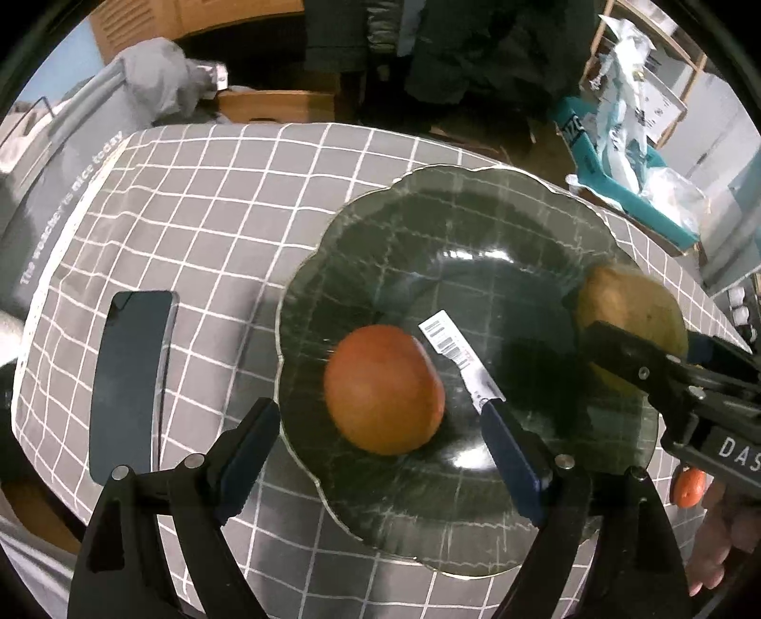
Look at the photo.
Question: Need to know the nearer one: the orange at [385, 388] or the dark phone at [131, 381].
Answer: the orange

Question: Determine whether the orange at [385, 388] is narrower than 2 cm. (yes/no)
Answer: no

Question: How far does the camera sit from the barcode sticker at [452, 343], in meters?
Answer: ~0.184 m

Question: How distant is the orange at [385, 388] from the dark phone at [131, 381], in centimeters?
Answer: ~18.6 cm

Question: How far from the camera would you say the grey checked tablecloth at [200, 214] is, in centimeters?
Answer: ~20.5 cm

